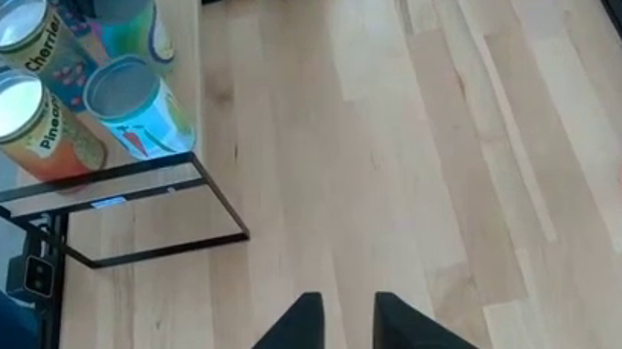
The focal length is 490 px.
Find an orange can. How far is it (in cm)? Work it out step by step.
Location: (22, 121)
Edge pixels: (11, 157), (63, 105)
Span in the image = sqrt((63 - 11)**2 + (157 - 105)**2) = 74 px
Physical span ~ 5.9 cm
Depth = focal length * physical span / span in the image = 490 * 5.9 / 74 = 39.1 cm
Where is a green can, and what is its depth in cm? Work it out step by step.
Location: (130, 25)
Edge pixels: (101, 36), (159, 14)
Span in the image = sqrt((159 - 101)**2 + (36 - 14)**2) = 62 px
Physical span ~ 5.5 cm
Depth = focal length * physical span / span in the image = 490 * 5.5 / 62 = 43.5 cm
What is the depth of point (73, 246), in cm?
62.7
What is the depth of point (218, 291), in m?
0.562
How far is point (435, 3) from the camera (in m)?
0.660
